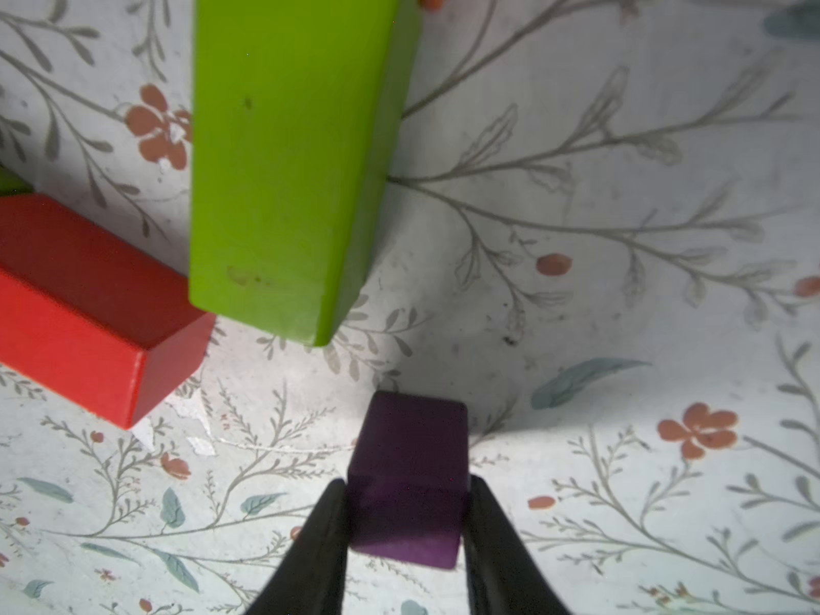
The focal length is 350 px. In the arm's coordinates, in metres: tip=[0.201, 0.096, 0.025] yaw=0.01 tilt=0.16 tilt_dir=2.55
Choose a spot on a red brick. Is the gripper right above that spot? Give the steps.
Red brick: pixel (67, 309)
Going straight down, the gripper lands at: (413, 498)
Offset right in the image: about -0.079 m
Offset up in the image: about 0.051 m
Image right, in the arm's axes = (cos(yaw), sin(yaw)) = (cos(0.01), sin(0.01)) = (1.000, 0.010)
Image up, in the arm's axes = (-sin(yaw), cos(yaw)) = (-0.010, 1.000)
Move = offset right * image right + offset up * image up = -0.079 * (1.000, 0.010) + 0.051 * (-0.010, 1.000) = (-0.080, 0.050) m
Goal = tip + move = (0.201, 0.096) + (-0.080, 0.050) = (0.121, 0.146) m
Length of the move = sqrt((-0.080)^2 + 0.050^2) = 0.094 m
Lined up (within 0.02 m)? 0.094 >= 0.02, so no
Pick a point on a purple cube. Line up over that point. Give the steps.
Purple cube: pixel (407, 469)
Going straight down, the gripper lands at: (413, 498)
Offset right in the image: about 0.000 m
Offset up in the image: about 0.017 m
Image right, in the arm's axes = (cos(yaw), sin(yaw)) = (cos(0.01), sin(0.01)) = (1.000, 0.010)
Image up, in the arm's axes = (-sin(yaw), cos(yaw)) = (-0.010, 1.000)
Move = offset right * image right + offset up * image up = 0.000 * (1.000, 0.010) + 0.017 * (-0.010, 1.000) = (0.000, 0.017) m
Goal = tip + move = (0.201, 0.096) + (0.000, 0.017) = (0.201, 0.113) m
Length of the move = sqrt(0.000^2 + 0.017^2) = 0.017 m
Lined up to begin with (within 0.02 m)? 0.017 < 0.02, so yes
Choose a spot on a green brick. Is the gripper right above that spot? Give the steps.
Green brick: pixel (284, 159)
Going straight down, the gripper lands at: (413, 498)
Offset right in the image: about -0.020 m
Offset up in the image: about 0.081 m
Image right, in the arm's axes = (cos(yaw), sin(yaw)) = (cos(0.01), sin(0.01)) = (1.000, 0.010)
Image up, in the arm's axes = (-sin(yaw), cos(yaw)) = (-0.010, 1.000)
Move = offset right * image right + offset up * image up = -0.020 * (1.000, 0.010) + 0.081 * (-0.010, 1.000) = (-0.021, 0.081) m
Goal = tip + move = (0.201, 0.096) + (-0.021, 0.081) = (0.180, 0.177) m
Length of the move = sqrt((-0.021)^2 + 0.081^2) = 0.084 m
Lined up (within 0.02 m)? 0.084 >= 0.02, so no
